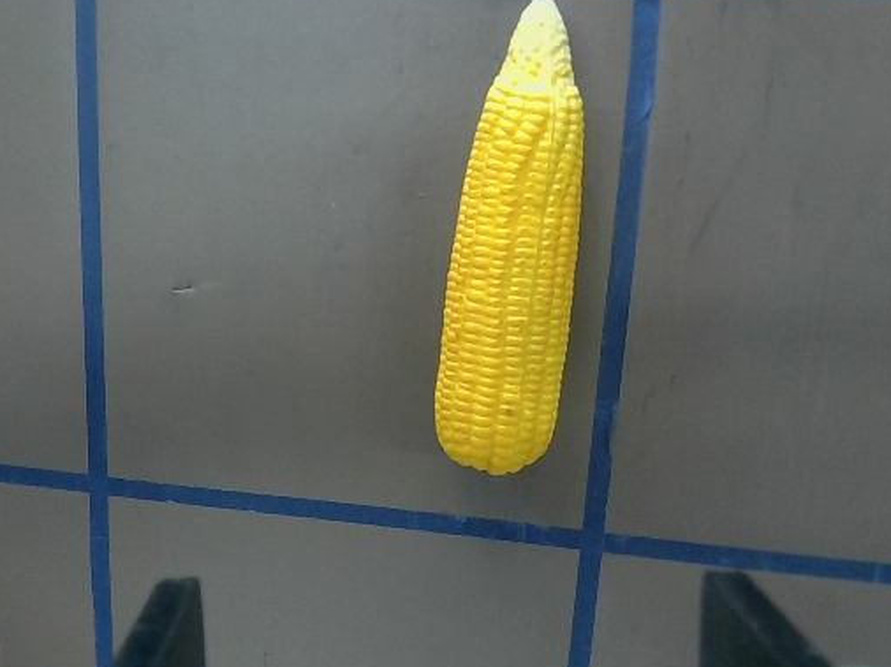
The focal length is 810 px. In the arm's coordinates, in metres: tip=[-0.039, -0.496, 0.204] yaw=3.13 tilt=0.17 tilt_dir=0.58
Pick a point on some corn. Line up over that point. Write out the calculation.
Corn: pixel (504, 344)
Going straight down, the gripper lands at: (471, 369)
Offset right in the image ≈ 0.012 m
Offset up in the image ≈ 0.011 m
Image right, in the arm's axes = (cos(yaw), sin(yaw)) = (cos(3.13), sin(3.13)) = (-1.000, 0.012)
Image up, in the arm's axes = (-sin(yaw), cos(yaw)) = (-0.012, -1.000)
Move = offset right × image right + offset up × image up = 0.012 × (-1.000, 0.012) + 0.011 × (-0.012, -1.000) = (-0.012, -0.011) m
Target = tip + move = (-0.039, -0.496) + (-0.012, -0.011) = (-0.051, -0.507) m
Length of the move = √((-0.012)² + (-0.011)²) = 0.016 m
Lined up already (within 0.02 m)? 0.016 < 0.02, so yes
